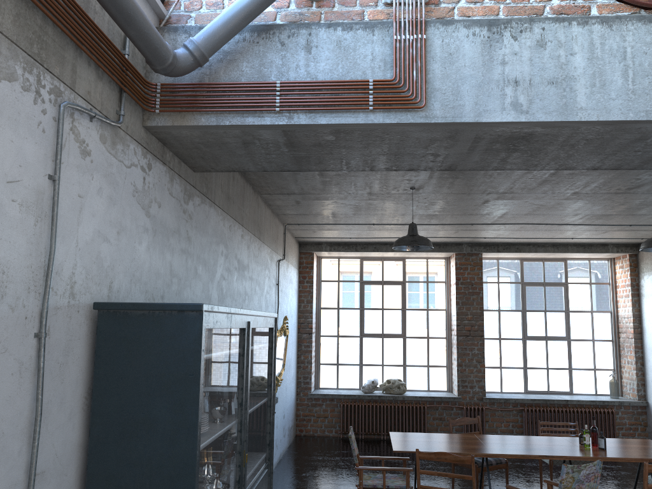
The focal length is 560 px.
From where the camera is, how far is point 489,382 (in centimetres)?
1194

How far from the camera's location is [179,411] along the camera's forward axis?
9.08ft

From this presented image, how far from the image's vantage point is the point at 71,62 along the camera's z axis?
8.90 ft

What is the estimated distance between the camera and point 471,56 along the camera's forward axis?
3469mm

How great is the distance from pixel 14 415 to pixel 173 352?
0.74 meters

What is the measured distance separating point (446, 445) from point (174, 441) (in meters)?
4.28

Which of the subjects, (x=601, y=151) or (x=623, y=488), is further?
(x=623, y=488)

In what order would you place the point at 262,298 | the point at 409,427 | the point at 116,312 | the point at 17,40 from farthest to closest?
the point at 409,427
the point at 262,298
the point at 116,312
the point at 17,40

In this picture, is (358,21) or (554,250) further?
(554,250)

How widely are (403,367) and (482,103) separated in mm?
9386

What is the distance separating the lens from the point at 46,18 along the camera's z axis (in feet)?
8.21

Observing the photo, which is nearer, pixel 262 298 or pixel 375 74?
pixel 375 74

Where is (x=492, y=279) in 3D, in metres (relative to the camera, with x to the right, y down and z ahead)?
(3.61, 0.75, 12.25)

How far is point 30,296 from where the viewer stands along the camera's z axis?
239 cm

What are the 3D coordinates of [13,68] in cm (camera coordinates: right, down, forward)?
(-126, -71, 226)

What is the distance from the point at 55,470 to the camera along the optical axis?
102 inches

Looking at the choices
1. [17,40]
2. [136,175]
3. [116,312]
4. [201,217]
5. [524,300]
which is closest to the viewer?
[17,40]

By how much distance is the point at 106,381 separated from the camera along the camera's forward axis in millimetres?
2812

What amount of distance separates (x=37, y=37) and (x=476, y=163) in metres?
3.03

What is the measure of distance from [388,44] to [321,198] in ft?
13.9

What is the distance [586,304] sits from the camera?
12029 mm

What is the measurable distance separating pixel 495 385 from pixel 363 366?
279 cm

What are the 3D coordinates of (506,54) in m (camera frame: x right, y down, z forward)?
(1.10, -1.16, 3.45)
